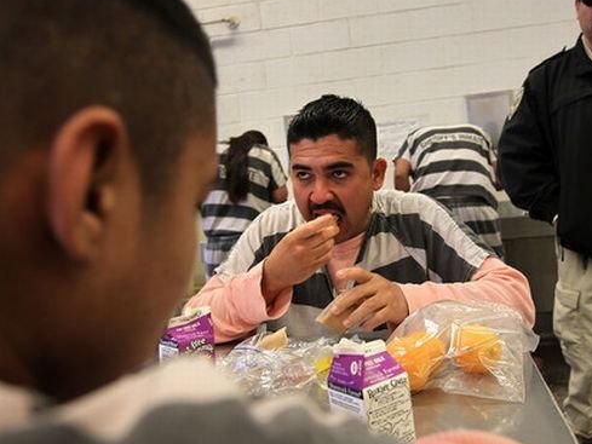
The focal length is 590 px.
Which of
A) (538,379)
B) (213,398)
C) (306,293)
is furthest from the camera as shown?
(306,293)

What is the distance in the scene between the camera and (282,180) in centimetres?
294

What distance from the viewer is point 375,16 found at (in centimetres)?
347

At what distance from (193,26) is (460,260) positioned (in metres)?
1.14

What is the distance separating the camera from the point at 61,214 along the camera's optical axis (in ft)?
0.99

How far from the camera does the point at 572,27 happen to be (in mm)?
3187

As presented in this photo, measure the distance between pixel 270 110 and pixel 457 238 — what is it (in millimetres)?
2461

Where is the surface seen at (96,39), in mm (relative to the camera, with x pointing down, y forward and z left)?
(-99, 334, 108)

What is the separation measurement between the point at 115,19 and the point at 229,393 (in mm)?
217

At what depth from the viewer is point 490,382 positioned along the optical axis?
87 centimetres

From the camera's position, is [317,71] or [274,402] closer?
[274,402]

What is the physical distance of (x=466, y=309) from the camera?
102 cm

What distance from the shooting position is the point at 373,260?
147 cm

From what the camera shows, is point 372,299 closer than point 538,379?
No

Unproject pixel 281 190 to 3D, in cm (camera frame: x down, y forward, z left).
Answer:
(-15, 291, 7)

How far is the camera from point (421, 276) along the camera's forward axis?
1455mm

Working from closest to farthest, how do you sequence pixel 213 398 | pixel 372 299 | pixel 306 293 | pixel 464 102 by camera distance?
pixel 213 398 < pixel 372 299 < pixel 306 293 < pixel 464 102

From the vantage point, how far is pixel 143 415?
0.90 feet

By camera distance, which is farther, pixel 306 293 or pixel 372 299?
pixel 306 293

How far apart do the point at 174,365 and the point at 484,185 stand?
2.53 meters

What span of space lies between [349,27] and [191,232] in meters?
3.34

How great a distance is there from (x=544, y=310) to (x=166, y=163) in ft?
10.3

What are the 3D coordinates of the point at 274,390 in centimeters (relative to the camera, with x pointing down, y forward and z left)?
(26, 93, 3)
